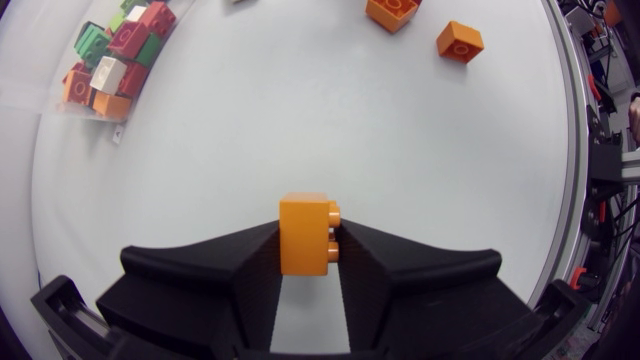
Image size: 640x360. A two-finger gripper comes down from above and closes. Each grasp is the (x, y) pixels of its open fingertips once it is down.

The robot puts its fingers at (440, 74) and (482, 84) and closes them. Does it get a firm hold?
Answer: No

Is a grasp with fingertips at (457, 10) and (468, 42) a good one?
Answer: No

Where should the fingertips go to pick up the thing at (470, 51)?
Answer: [[425, 24], [483, 60]]

